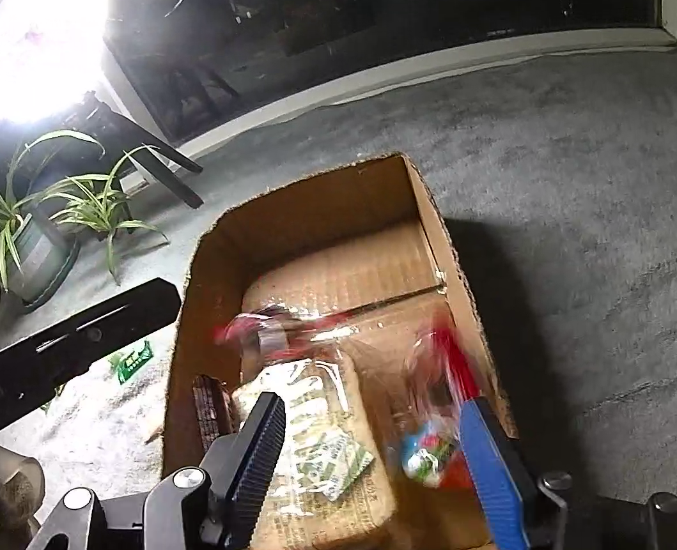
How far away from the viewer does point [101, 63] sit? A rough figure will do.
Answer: The camera is separated from point [101, 63] by 0.42 m.
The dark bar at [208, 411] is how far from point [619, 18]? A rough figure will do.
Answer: Straight-line distance, point [619, 18] to the dark bar at [208, 411]: 0.73 m.
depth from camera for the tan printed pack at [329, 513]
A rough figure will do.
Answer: The camera sees the tan printed pack at [329, 513] at a depth of 0.16 m.
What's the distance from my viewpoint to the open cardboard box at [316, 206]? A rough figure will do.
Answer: Seen from the camera, the open cardboard box at [316, 206] lies at a depth of 0.30 m.
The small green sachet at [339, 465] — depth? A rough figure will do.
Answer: Measured from the camera, the small green sachet at [339, 465] is 0.17 m away.
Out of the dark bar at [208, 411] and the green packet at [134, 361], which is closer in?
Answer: Of the dark bar at [208, 411] and the green packet at [134, 361], the shallower in depth is the dark bar.
